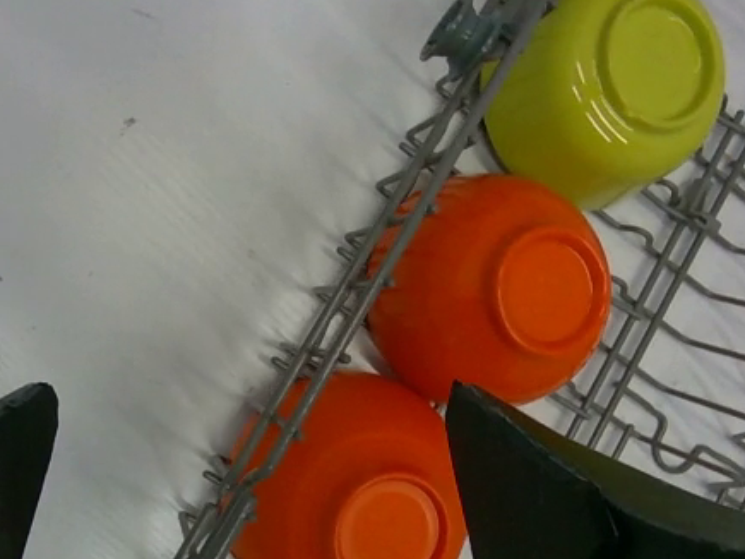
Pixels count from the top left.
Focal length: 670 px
Suppose two grippers wait at opposite side edges of the image. Which one, right or left, has the shorter reach to the lime-yellow bowl at (605, 72)?
(a) left
(b) right
Answer: (b)
If someone accidentally deleted half the image and the part of the lime-yellow bowl at (605, 72) survived, which half went, right or left?
(a) right
(b) left
Answer: (b)
